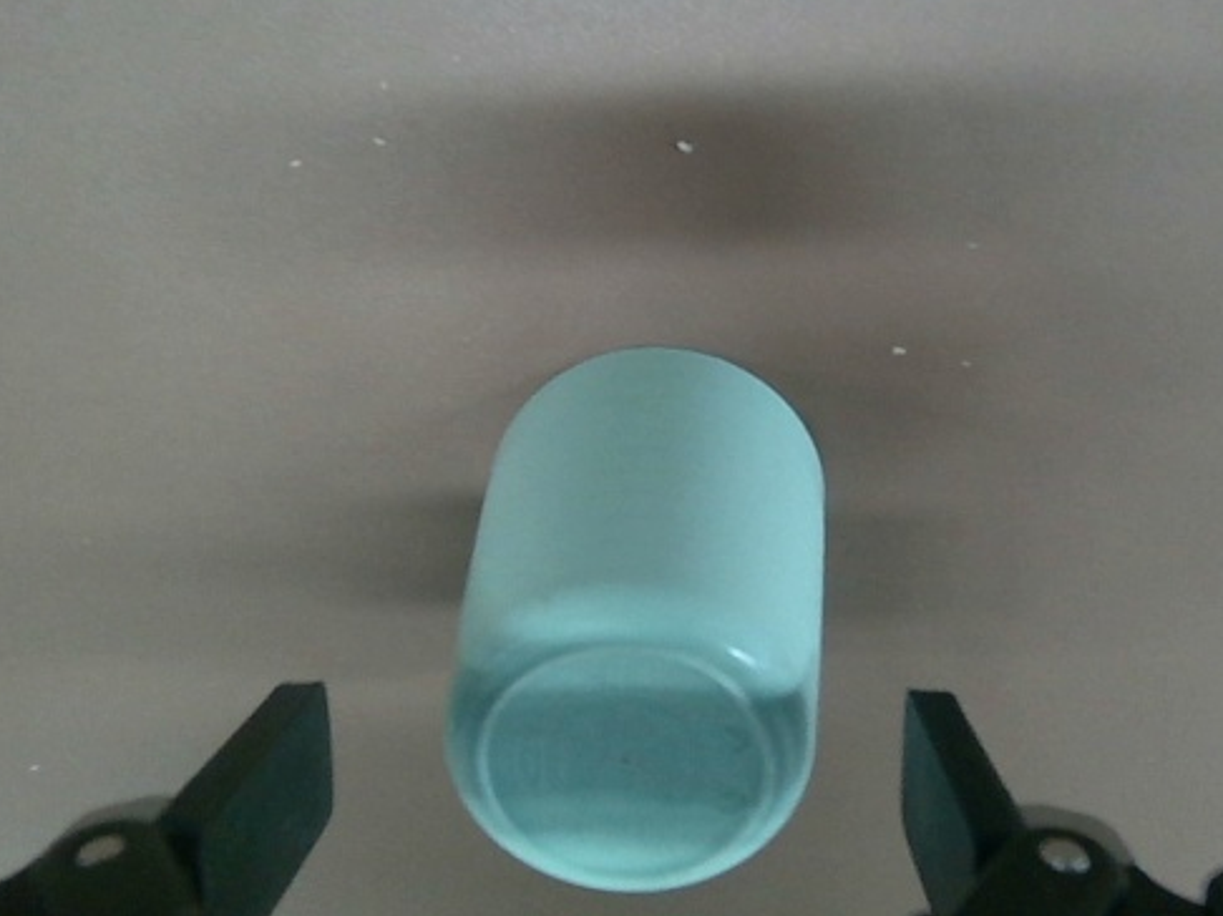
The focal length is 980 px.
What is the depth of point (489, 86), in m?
0.192
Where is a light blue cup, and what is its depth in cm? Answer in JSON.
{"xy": [637, 680], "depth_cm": 13.5}
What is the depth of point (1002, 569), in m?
0.226
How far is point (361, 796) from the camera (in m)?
0.252
